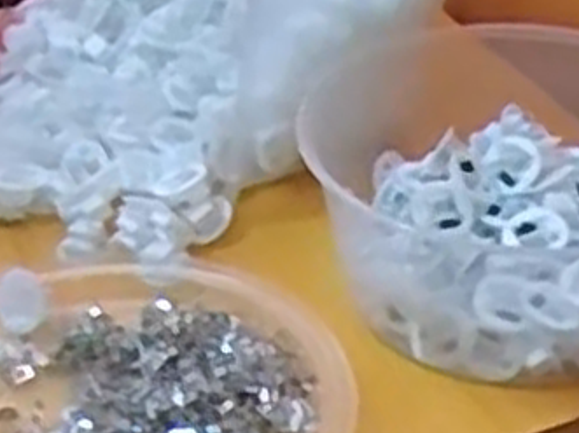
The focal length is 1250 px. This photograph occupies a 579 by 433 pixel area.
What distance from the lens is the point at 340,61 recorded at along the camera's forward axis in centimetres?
73.0

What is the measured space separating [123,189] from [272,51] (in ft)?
0.407

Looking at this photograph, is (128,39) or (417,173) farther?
(128,39)

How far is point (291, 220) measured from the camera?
30.34 inches

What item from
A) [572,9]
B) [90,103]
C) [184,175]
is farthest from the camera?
[572,9]

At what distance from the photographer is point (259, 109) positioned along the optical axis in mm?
754

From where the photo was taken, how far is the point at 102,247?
73.1 centimetres

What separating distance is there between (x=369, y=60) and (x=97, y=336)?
23.1 cm

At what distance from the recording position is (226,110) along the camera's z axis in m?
0.777

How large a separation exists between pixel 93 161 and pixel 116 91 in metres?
0.074

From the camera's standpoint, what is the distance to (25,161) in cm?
79.5

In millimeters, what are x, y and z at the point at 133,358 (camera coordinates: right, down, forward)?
(-78, 72, 634)

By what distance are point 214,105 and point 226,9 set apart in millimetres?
89

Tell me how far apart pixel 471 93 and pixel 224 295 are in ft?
0.709

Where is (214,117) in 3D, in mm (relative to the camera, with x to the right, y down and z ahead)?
(-47, -61, 786)

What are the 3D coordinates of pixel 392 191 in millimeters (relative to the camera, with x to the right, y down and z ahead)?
(58, -14, 704)

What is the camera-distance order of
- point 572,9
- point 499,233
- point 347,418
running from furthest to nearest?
point 572,9
point 499,233
point 347,418

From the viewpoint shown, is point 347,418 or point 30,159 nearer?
point 347,418

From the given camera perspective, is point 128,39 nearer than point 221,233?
No

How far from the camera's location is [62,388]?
2.045 feet

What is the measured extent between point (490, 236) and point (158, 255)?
18.9 centimetres

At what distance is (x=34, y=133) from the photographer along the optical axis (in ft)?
2.718

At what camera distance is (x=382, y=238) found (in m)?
0.663
